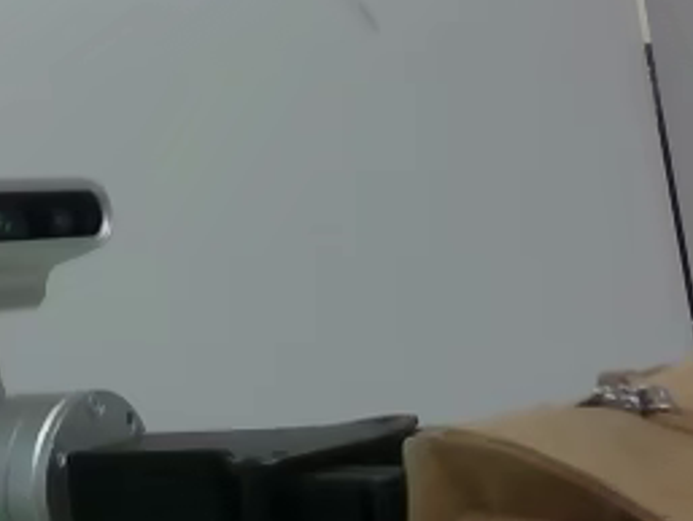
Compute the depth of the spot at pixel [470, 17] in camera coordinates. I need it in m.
0.949
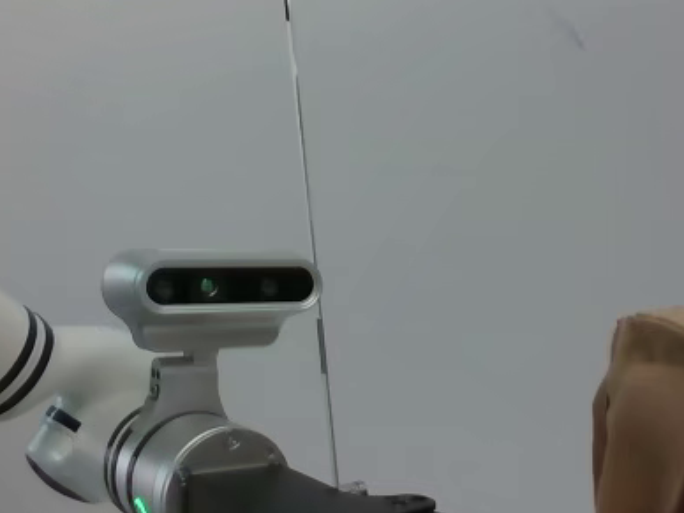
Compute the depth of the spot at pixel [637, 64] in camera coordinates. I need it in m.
0.910
